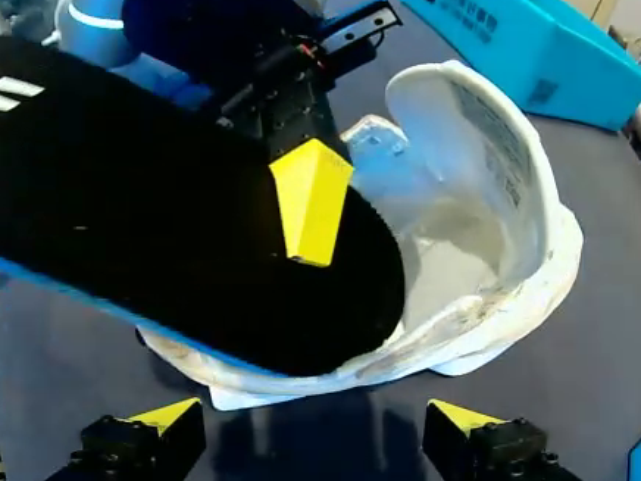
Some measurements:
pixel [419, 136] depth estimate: 11.7 cm
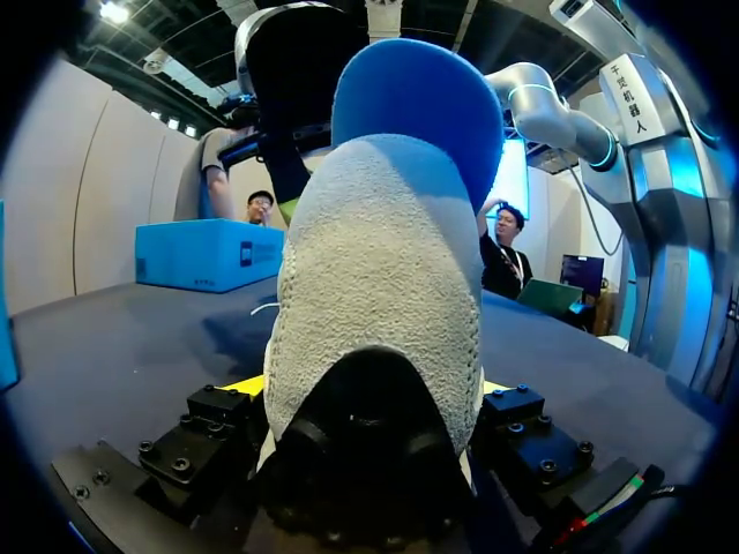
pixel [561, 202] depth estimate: 198.3 cm
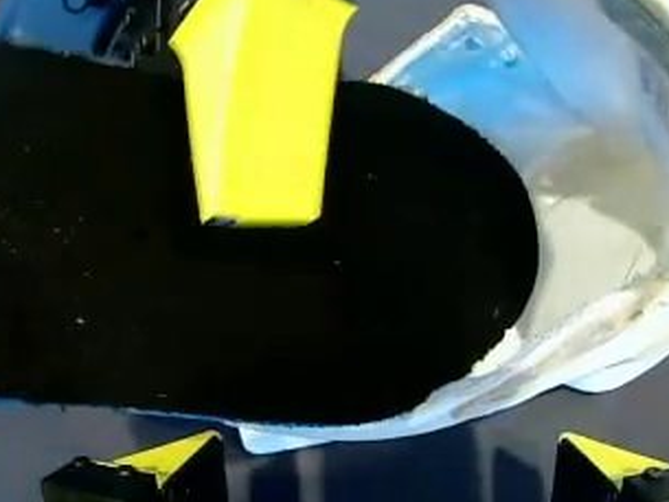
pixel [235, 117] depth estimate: 6.5 cm
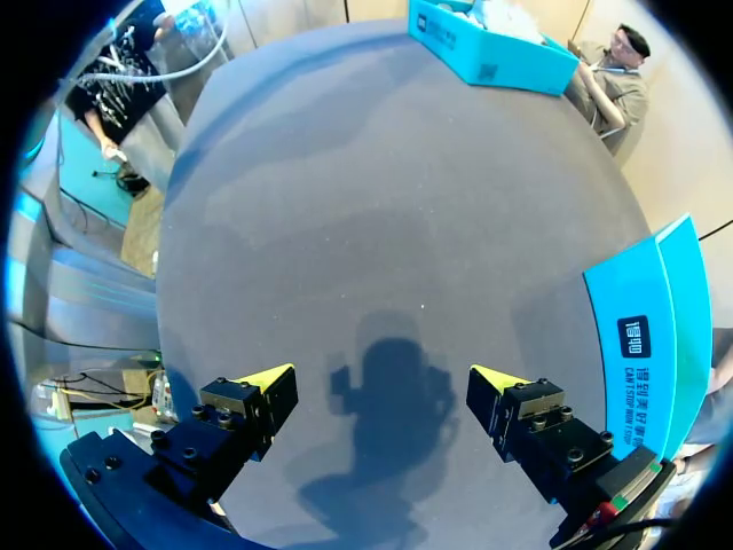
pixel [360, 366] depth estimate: 24.5 cm
